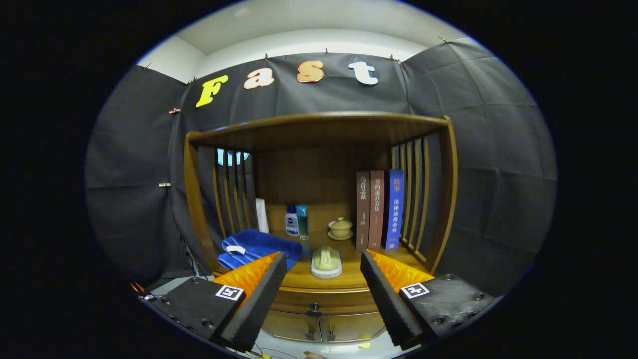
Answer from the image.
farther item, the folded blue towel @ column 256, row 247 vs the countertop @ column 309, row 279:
The folded blue towel
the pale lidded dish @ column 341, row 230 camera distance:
504 mm
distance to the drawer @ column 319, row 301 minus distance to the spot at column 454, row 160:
45 mm
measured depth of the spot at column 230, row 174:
450 mm
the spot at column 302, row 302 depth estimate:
273 mm
